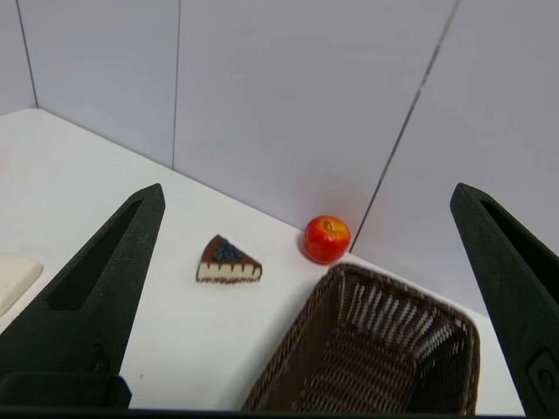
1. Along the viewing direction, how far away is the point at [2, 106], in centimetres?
84.3 centimetres
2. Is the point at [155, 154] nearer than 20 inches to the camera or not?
no
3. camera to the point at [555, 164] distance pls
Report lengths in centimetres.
49.5 centimetres
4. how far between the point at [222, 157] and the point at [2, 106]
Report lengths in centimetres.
54.6 centimetres
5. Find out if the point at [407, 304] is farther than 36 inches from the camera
no
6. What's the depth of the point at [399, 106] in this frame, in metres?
0.543 metres
